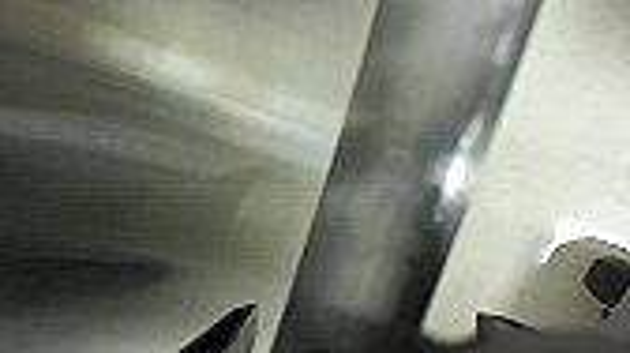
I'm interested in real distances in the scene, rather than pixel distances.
Going straight from pixel (x=403, y=54) to pixel (x=384, y=76) covers 0.7 inches.
When pixel (x=166, y=73) and pixel (x=403, y=54) are compared by distance to the camera, the closer is pixel (x=166, y=73).
The picture puts pixel (x=69, y=219) at a depth of 4.7 inches.
Pixel (x=384, y=76) appears at a camera distance of 7.0 inches.
In this photo, of pixel (x=103, y=58) and pixel (x=313, y=253), the more distant one is pixel (x=313, y=253).
The segment joining pixel (x=166, y=73) and pixel (x=313, y=253) has a length of 4.4 inches.
The depth of pixel (x=515, y=193) is 29.5 inches.
A string stretched from pixel (x=69, y=219) to pixel (x=103, y=58) would measure 2.3 inches.
